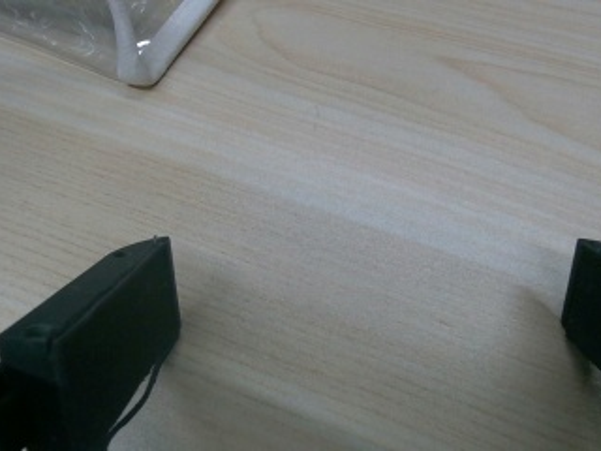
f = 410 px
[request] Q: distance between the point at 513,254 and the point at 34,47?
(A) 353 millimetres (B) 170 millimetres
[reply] (B)
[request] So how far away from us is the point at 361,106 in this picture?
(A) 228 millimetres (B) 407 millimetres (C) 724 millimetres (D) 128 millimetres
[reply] (D)
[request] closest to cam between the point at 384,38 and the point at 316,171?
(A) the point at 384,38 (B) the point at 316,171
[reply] (B)
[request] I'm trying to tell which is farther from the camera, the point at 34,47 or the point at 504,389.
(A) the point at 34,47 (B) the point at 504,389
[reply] (A)
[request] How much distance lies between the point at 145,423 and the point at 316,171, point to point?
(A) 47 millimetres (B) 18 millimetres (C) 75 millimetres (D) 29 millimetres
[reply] (C)
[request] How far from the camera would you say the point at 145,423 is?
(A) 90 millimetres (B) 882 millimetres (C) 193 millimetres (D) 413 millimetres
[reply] (A)
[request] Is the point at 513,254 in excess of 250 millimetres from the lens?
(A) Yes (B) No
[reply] (B)
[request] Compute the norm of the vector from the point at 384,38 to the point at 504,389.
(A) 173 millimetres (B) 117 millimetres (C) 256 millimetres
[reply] (B)
